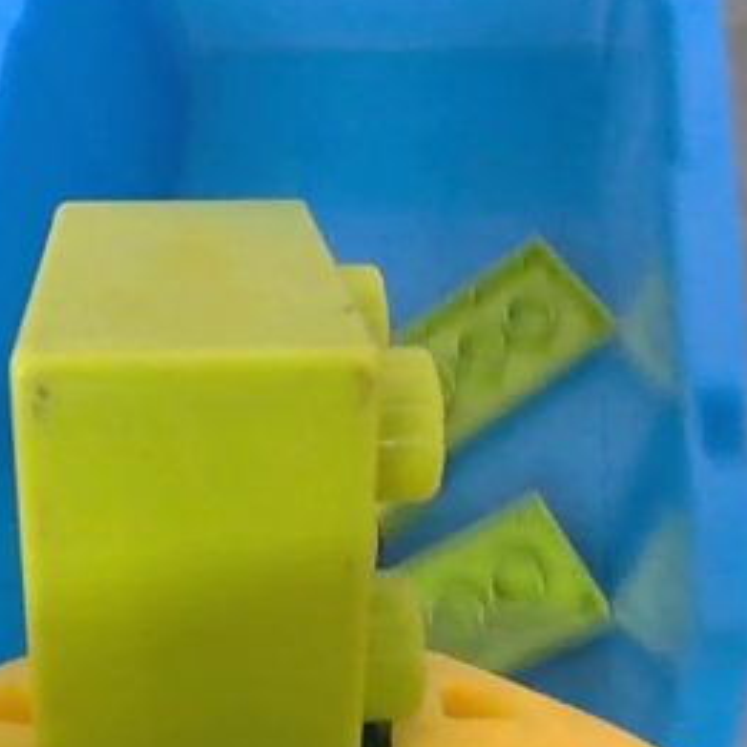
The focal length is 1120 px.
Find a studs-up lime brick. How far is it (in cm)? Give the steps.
Pixel: (508, 591)
Endpoints: (467, 530), (537, 659)
Span in pixels = sqrt((537 - 467)**2 + (659 - 530)**2) = 147 px
Real span ~ 3.3 cm
Depth = focal length * real span / span in pixels = 1120 * 3.3 / 147 = 25.1 cm
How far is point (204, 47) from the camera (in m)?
0.356
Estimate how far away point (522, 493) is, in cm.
28.1
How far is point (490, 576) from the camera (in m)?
0.263
